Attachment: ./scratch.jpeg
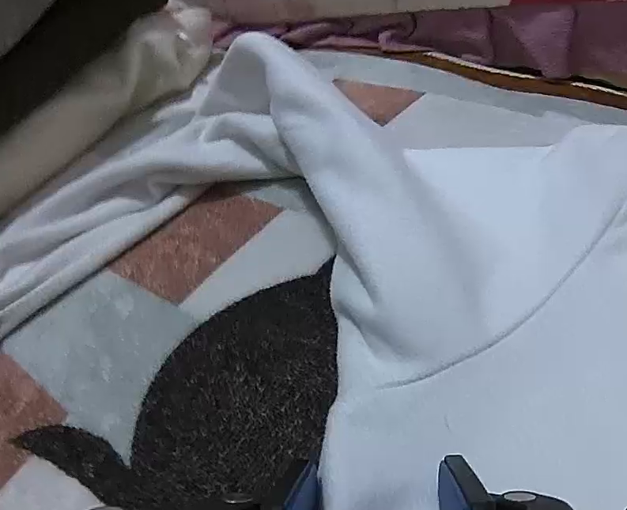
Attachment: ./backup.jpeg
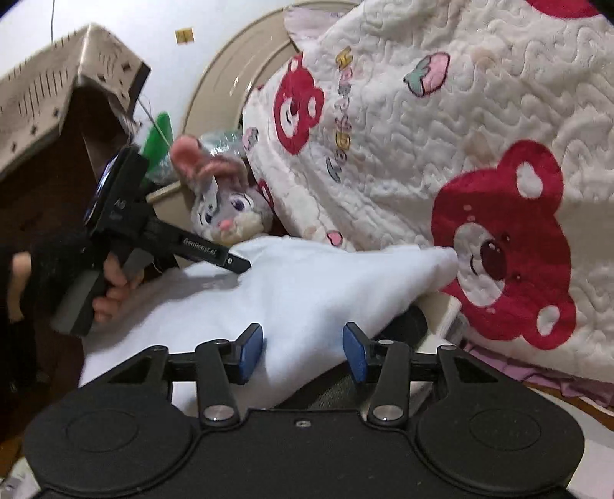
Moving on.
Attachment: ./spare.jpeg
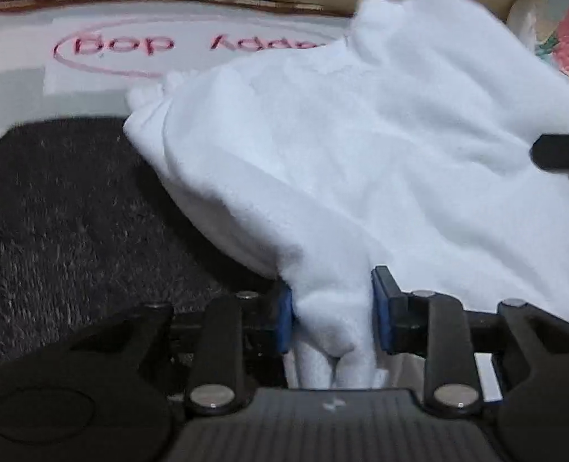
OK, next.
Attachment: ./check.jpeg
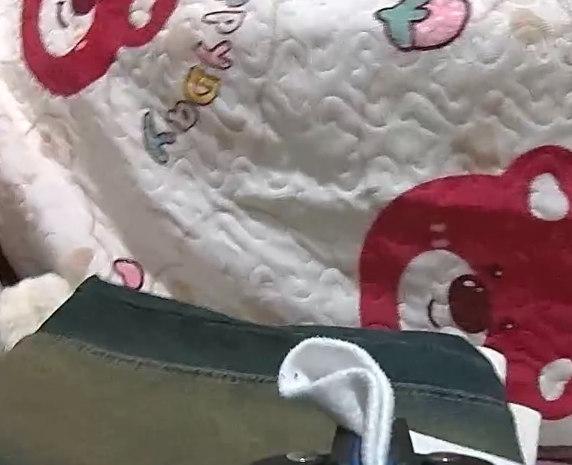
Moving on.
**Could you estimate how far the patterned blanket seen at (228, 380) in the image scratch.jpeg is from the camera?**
208 millimetres

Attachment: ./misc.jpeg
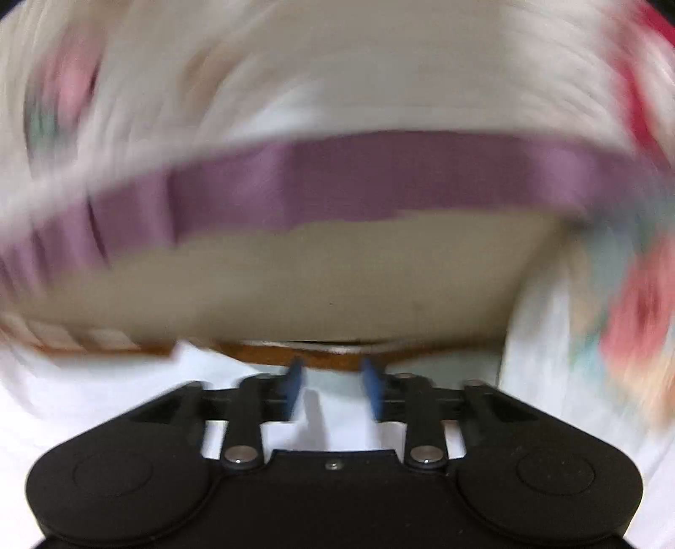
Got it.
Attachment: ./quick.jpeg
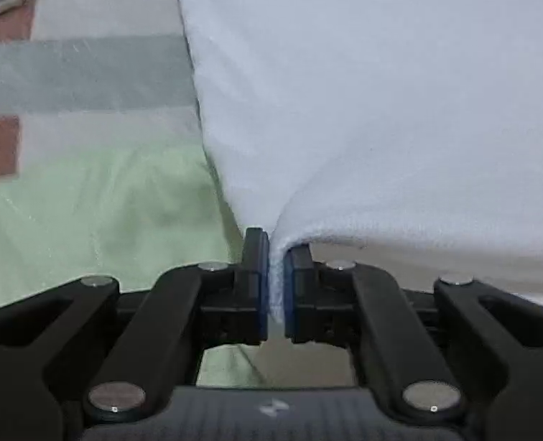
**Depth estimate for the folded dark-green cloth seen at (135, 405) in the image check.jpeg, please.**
222 millimetres

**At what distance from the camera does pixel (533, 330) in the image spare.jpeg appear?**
83 millimetres

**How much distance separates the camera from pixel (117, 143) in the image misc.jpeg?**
121 millimetres

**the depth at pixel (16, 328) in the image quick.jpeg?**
84 millimetres

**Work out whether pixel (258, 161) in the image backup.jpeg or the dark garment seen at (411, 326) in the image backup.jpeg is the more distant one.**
pixel (258, 161) in the image backup.jpeg

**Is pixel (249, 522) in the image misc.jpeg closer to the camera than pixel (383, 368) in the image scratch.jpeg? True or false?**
true

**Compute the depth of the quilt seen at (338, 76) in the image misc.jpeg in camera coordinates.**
117 millimetres

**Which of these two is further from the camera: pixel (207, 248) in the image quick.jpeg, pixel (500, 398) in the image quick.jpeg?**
pixel (207, 248) in the image quick.jpeg

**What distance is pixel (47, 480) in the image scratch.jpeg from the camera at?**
189 millimetres

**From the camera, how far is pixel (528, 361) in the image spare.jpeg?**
68 millimetres

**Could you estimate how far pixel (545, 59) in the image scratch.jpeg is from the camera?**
327 millimetres

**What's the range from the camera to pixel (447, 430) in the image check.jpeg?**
213 millimetres

